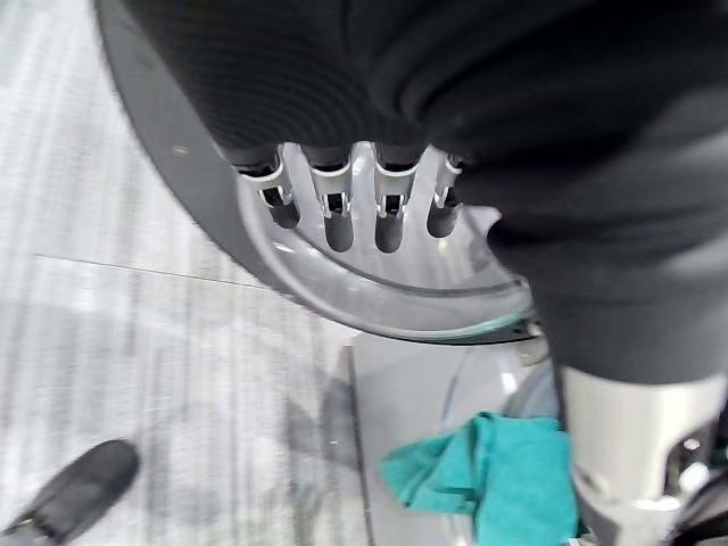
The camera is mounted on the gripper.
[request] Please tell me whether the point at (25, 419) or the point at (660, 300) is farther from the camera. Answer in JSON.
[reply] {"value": "point at (25, 419)"}
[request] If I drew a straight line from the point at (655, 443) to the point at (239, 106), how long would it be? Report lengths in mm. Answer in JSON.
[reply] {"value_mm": 127}
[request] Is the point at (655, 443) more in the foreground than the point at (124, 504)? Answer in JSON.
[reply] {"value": true}
